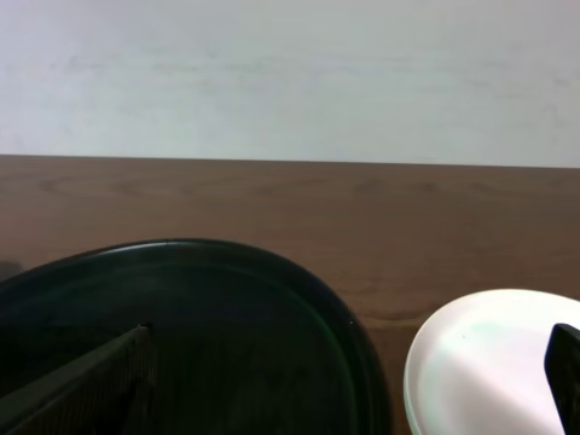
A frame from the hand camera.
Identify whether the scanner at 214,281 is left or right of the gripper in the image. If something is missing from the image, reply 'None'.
None
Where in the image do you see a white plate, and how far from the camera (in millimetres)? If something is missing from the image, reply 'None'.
492,361, 288 millimeters
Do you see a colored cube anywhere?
Nope.
